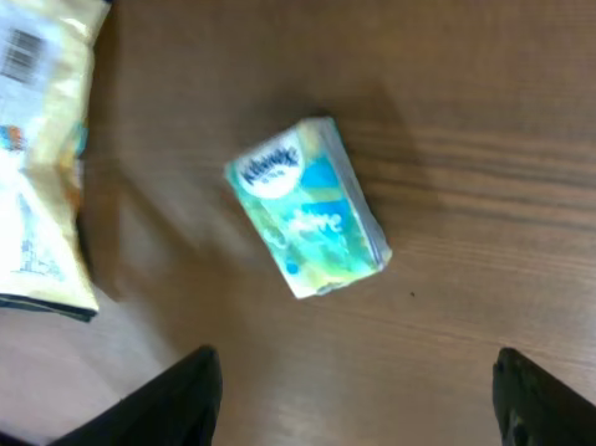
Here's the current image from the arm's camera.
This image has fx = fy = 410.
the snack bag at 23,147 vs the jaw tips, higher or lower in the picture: Higher
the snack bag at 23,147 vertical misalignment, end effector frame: Up 16 millimetres
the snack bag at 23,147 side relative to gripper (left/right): Left
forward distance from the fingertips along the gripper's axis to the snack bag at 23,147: 145 millimetres
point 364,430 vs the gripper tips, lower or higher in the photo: Lower
